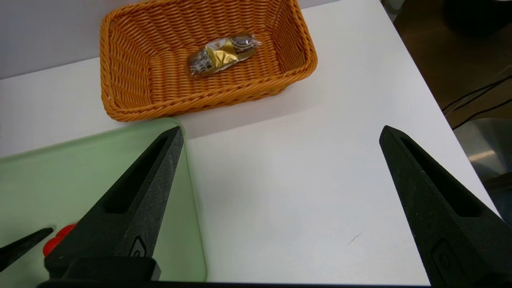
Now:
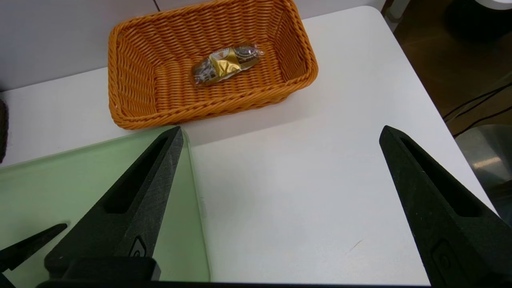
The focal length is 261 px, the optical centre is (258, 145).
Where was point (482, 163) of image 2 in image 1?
[477, 156]
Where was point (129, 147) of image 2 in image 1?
[123, 140]
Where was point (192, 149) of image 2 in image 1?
[188, 142]
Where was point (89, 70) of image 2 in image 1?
[81, 60]
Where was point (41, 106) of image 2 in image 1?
[31, 97]
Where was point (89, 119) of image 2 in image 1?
[81, 111]
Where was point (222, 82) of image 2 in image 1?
[218, 73]
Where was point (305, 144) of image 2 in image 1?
[303, 137]
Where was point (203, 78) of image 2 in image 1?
[199, 69]
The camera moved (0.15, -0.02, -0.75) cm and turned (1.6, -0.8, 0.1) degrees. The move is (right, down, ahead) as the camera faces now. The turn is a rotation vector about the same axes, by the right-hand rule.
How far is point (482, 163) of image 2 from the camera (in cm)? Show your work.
Same point in image 1: (477, 156)
Lens distortion: small
With the camera's turn undone = (477, 156) rotated by (-1.6, 0.8, -0.1) degrees = (484, 163)
Disparity in x = 484 - 482 = 2 px, too small to triangulate
Estimated depth ≈ 112.1 cm
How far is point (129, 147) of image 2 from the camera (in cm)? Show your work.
Same point in image 1: (123, 140)
Lens distortion: small
With the camera's turn undone = (123, 140) rotated by (-1.6, 0.8, -0.1) degrees = (128, 148)
Disparity in x = 128 - 129 = -1 px, too small to triangulate
Estimated depth ≈ 42.8 cm
